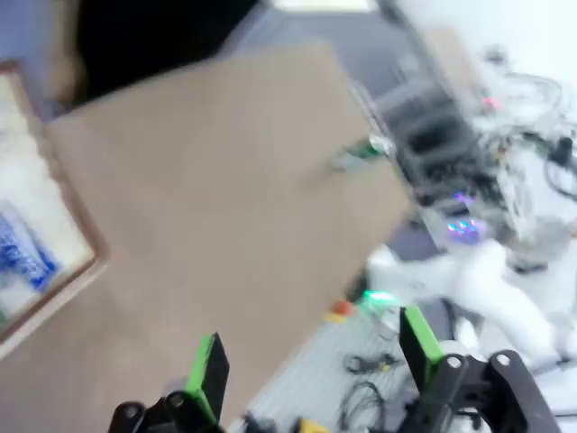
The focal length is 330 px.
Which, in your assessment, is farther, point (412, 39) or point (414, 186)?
point (412, 39)

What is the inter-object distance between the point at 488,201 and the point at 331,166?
2178 mm

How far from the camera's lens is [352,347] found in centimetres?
88.2

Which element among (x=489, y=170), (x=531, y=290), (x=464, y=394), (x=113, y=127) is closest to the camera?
(x=464, y=394)

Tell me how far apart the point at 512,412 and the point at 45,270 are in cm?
32.0

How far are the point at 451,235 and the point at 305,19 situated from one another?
2.286 meters

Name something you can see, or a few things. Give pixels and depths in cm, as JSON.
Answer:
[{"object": "blue-and-white can", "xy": [22, 253], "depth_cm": 21.4}]

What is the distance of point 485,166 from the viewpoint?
2.069 m

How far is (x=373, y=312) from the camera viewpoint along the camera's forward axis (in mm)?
933

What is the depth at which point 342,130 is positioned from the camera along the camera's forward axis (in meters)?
0.820

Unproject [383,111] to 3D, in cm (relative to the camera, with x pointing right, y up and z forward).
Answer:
(80.7, 95.5, 262.6)

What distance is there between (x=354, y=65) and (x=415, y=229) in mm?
1511

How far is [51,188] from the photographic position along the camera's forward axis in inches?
9.47

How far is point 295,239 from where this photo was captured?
65.8 cm

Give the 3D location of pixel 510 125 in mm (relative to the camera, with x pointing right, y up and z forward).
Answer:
(1688, 737, 2019)

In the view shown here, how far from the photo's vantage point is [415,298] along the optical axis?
850 mm

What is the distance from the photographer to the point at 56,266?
23.0cm

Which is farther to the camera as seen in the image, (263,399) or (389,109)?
(389,109)
